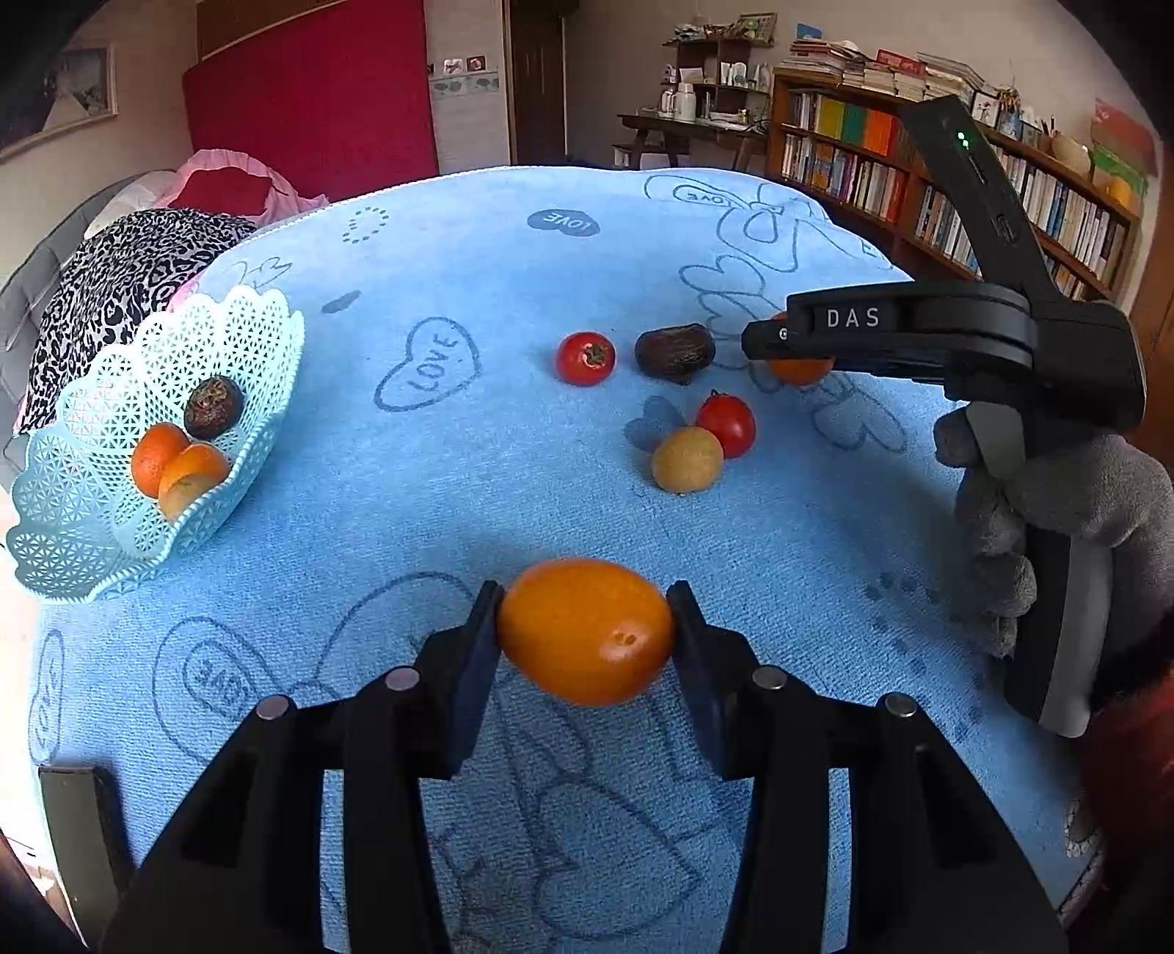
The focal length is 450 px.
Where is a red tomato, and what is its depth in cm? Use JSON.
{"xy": [583, 357], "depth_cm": 20.8}
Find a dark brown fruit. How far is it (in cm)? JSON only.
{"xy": [673, 354], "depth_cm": 21.0}
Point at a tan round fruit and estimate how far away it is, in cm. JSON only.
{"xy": [687, 458], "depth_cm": 16.7}
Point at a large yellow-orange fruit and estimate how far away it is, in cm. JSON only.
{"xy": [583, 631], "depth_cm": 9.9}
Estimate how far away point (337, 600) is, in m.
0.145
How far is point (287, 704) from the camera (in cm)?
6.3
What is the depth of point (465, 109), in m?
2.443
